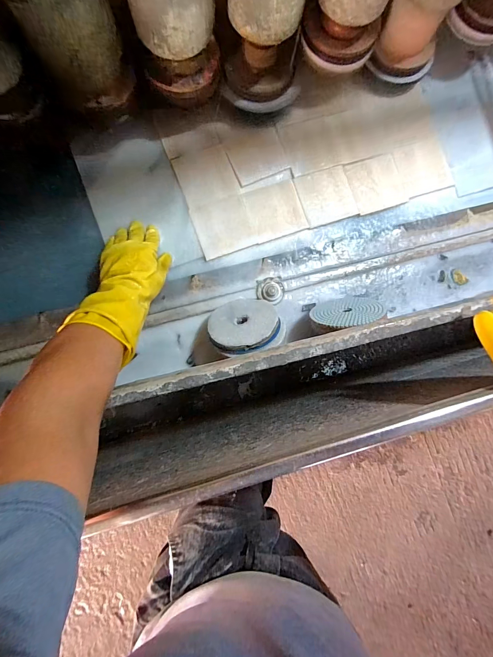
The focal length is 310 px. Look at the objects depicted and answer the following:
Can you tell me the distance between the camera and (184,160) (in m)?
0.534

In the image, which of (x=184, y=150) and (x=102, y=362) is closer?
(x=102, y=362)

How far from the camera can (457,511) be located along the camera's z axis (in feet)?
3.641

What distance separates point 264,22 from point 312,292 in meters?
0.375

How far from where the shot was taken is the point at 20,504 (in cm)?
19.0

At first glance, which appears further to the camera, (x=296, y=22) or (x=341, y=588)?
(x=341, y=588)

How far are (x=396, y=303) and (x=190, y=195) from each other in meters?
0.412

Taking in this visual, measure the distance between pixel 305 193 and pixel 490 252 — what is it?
35.9cm

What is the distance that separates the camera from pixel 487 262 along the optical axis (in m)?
0.570

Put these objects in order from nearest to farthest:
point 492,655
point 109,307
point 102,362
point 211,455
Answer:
point 102,362 → point 109,307 → point 211,455 → point 492,655

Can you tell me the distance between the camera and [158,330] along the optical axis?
536 mm

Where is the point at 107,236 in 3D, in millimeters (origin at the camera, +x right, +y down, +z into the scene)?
(-230, -153, 515)

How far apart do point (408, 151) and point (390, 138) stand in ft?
0.131

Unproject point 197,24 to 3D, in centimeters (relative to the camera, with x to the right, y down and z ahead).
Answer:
(-6.0, -37.2, 37.9)

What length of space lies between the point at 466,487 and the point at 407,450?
0.239 m

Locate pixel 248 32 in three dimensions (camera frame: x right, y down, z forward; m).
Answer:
(0.003, -0.392, 0.411)

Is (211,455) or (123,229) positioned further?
(123,229)

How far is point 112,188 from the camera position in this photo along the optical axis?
0.529 m

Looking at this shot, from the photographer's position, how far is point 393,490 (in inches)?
43.70

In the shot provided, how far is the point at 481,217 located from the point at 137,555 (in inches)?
49.63

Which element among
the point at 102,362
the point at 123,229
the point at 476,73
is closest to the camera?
the point at 102,362

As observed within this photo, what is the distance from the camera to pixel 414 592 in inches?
41.29

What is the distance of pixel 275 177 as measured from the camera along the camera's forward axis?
54.5 centimetres
